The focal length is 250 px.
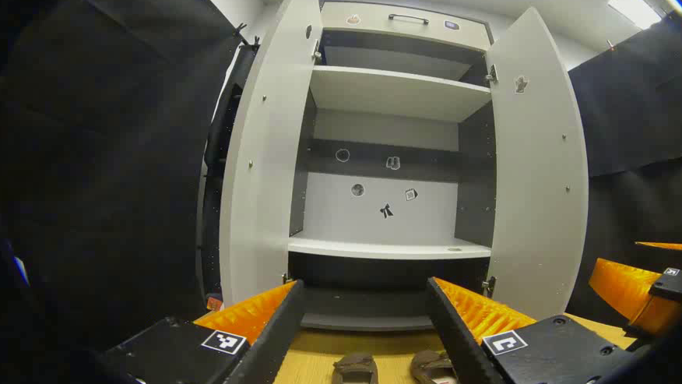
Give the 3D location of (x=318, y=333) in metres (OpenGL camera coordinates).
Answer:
(-0.075, -0.444, -0.584)

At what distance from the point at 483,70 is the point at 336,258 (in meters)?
0.756

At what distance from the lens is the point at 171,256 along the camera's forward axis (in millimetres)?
809

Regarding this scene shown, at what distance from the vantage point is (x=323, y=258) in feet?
2.414

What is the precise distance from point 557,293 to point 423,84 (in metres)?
0.581

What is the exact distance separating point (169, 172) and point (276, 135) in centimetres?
71.9

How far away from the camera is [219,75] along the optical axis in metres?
1.010

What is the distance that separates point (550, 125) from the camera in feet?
0.961

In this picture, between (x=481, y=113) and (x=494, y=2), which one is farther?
(x=494, y=2)

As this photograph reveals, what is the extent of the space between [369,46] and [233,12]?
1.831 metres

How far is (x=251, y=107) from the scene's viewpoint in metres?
0.257

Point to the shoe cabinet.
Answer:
(384,248)

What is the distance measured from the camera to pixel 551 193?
0.298m

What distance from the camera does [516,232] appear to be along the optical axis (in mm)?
391

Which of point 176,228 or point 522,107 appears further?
point 176,228

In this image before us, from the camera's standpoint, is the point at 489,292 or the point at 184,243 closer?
the point at 489,292

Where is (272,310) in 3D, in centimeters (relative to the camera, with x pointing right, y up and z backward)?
(-3.6, -6.9, -11.1)

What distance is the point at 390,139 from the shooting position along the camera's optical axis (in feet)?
2.496
